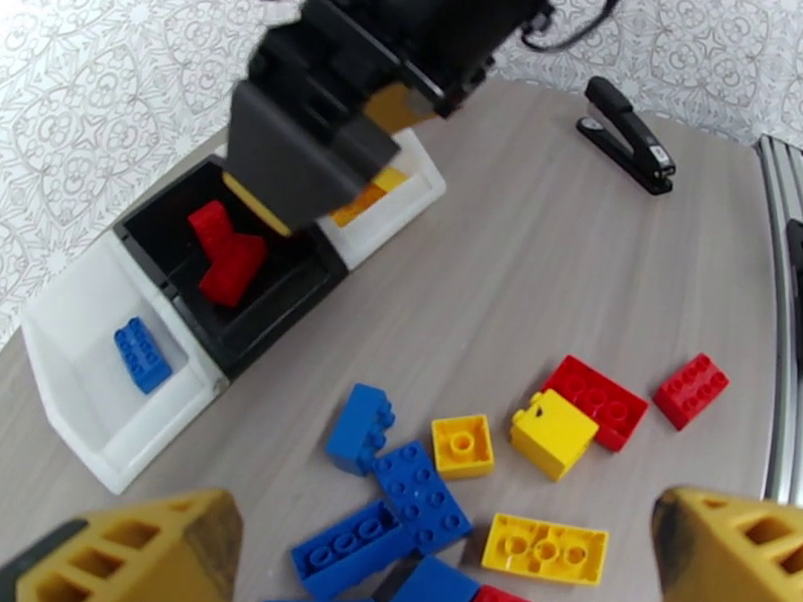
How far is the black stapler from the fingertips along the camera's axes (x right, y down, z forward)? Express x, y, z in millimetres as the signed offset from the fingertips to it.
(196, -203, 348)
